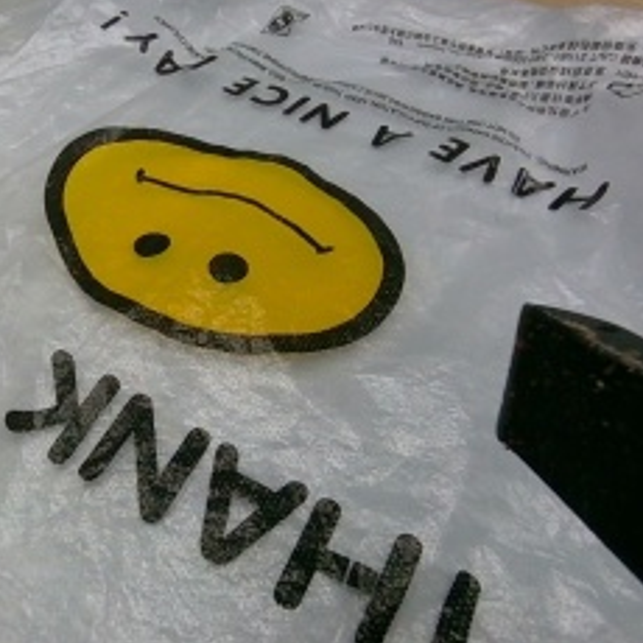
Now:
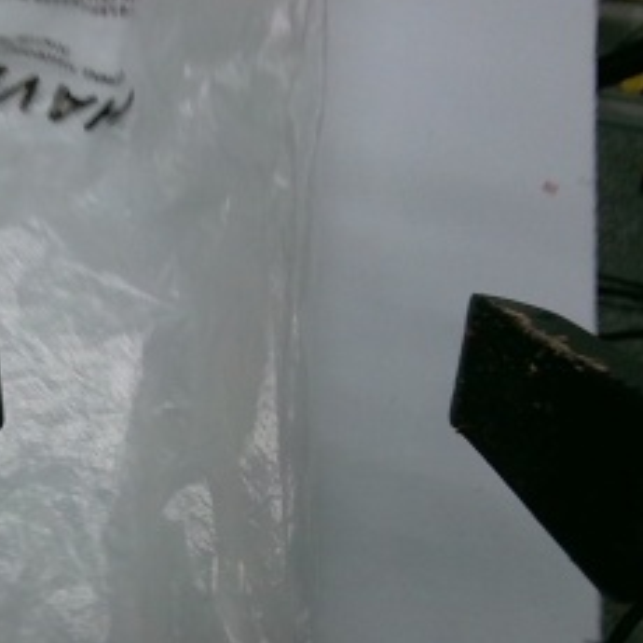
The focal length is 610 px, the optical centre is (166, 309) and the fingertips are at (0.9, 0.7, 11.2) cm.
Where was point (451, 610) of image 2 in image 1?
out of view
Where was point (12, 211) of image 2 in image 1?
[507, 265]
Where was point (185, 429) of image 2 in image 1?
out of view
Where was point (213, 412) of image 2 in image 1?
out of view
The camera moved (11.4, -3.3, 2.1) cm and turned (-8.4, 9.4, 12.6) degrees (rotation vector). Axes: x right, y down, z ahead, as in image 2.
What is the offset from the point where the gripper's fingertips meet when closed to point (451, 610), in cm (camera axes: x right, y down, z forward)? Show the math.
In image 1: out of view, so can't triangulate
Depth ≈ 12.3 cm
Right of the camera = (x − centre x) × depth / focal length = (451 − 166) × 12.3 / 610 = 5.7 cm
Down from the camera = (y − centre y) × depth / focal length = (610 − 309) × 12.3 / 610 = 6.1 cm
From the fingertips = (right, down, depth) − fingertips = (5.7, 6.1, 12.3) − (0.9, 0.7, 11.2) = (4.8, 5.4, 1.1) cm
Between the fingers? no
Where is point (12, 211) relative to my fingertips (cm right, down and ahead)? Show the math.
In image 1: (507, 265)
Lens distortion: small
Corrected for the turn = (507, 265) rotated by (8.4, -9.4, -12.6) degrees = (368, 120)
Parallax in x = 368 − 12 = 356 px
Pixels from centre = 368 − 166 = 202 px
Depth = (focal length × move right − pixels from centre × move ahead) / parallax = (610 × 11.4 − 202 × 2.1) / 356 = (6954 − 424.2) / 356 = 6529.8 / 356 = 18.3 cm
Right of the camera = (x − centre x) × depth / focal length = (12 − 166) × 18.3 / 610 = -4.6 cm
Down from the camera = (y − centre y) × depth / focal length = (211 − 309) × 18.3 / 610 = -2.9 cm
From the fingertips = (right, down, depth) − fingertips = (-4.6, -2.9, 18.3) − (0.9, 0.7, 11.2) = (-5.5, -3.6, 7.1) cm
Between the fingers? no
